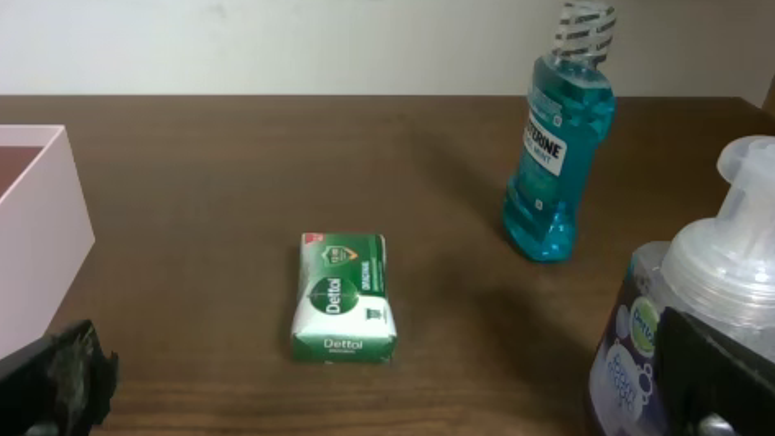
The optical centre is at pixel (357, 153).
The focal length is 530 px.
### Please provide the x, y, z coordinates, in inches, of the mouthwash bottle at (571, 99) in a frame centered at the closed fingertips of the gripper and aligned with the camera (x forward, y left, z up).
9.2, -5.2, 2.7

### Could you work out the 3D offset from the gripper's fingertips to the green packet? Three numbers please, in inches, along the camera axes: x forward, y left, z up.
7.6, 0.3, -2.2

